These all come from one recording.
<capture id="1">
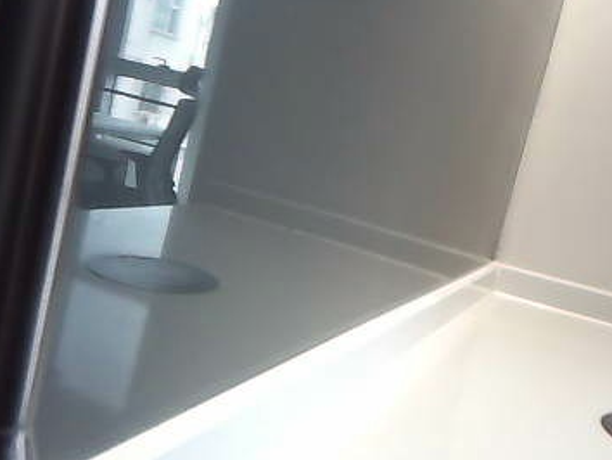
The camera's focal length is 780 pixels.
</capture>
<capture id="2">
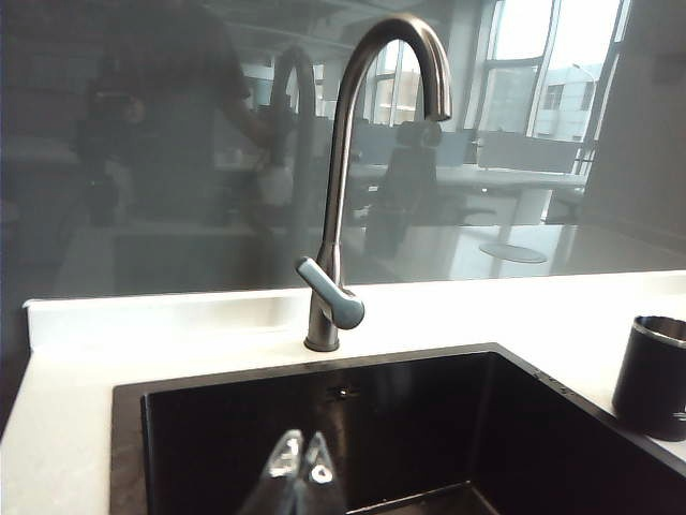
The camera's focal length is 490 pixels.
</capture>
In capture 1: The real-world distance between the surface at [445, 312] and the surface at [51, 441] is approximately 0.70 m.
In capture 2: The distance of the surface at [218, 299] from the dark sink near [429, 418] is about 0.32 m.
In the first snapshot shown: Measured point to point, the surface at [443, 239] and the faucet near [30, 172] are 0.82 m apart.
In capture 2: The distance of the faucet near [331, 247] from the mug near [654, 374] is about 0.38 m.
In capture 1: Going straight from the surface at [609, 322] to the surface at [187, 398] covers 0.94 m.
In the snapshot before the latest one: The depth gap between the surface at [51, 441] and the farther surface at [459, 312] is 0.72 m.
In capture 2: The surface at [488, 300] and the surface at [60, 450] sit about 0.64 m from each other.
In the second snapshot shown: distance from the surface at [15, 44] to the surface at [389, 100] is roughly 0.44 m
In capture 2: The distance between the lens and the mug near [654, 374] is 0.51 m.
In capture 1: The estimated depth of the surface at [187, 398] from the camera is 0.48 m.
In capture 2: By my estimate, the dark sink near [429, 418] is 0.64 m from the camera.
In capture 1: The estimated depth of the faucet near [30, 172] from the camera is 0.17 m.
